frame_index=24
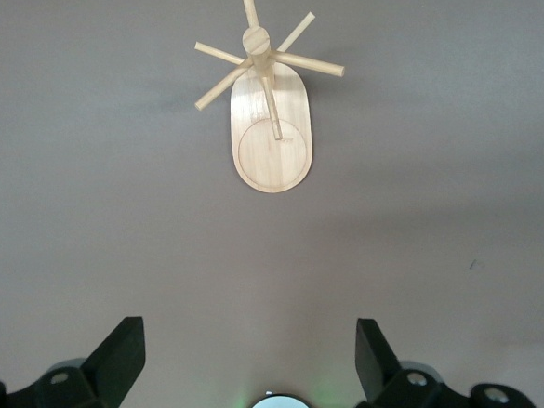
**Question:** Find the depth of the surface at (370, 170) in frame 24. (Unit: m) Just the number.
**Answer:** 0.635

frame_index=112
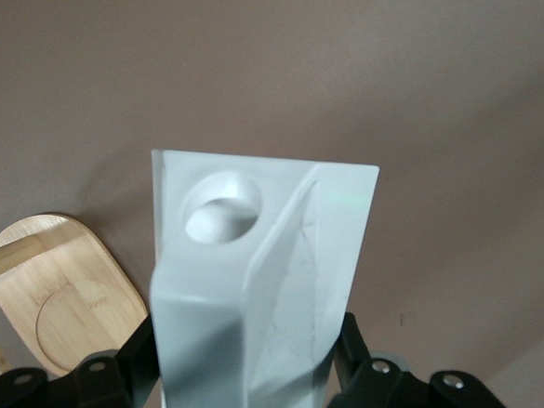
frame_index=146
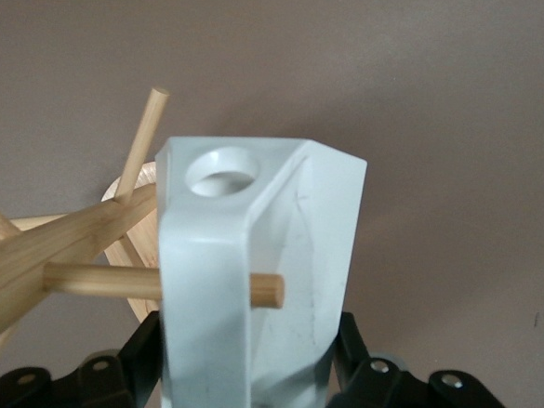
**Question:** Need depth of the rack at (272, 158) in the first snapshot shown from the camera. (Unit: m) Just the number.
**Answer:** 0.624

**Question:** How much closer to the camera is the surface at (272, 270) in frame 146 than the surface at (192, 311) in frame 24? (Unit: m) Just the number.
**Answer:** 0.561

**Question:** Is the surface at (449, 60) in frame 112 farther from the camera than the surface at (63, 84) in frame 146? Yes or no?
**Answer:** Yes

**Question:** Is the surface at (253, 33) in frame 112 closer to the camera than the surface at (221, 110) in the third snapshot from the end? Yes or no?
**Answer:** Yes

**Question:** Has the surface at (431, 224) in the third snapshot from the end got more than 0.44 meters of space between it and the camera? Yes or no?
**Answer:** Yes

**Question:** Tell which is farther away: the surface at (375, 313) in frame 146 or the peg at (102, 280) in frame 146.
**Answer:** surface at (375, 313) in frame 146

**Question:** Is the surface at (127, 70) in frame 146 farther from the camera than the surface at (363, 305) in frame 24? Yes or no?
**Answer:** No

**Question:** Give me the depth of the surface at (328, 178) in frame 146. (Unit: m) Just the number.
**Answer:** 0.146

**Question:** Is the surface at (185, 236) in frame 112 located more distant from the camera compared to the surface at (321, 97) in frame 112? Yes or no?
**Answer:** No

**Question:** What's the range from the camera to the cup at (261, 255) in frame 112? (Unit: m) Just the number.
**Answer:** 0.118

